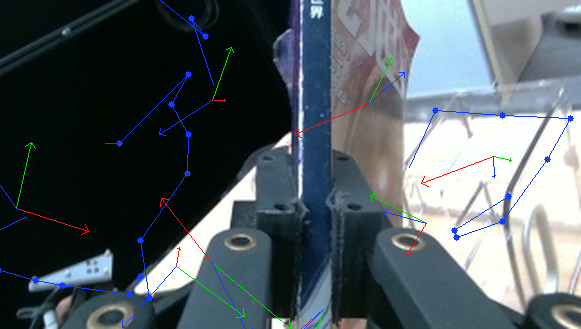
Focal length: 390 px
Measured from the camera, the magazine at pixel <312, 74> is 8.8 centimeters away.
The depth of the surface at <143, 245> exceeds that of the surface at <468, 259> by 110.4 centimeters.
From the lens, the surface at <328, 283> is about 8.2 centimeters away.
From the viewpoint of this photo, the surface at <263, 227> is 8.0 centimeters away.
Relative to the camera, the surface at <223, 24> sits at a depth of 164.0 centimeters.
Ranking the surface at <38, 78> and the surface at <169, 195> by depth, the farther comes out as the surface at <169, 195>.
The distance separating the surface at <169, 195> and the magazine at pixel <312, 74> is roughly 157.0 centimeters.
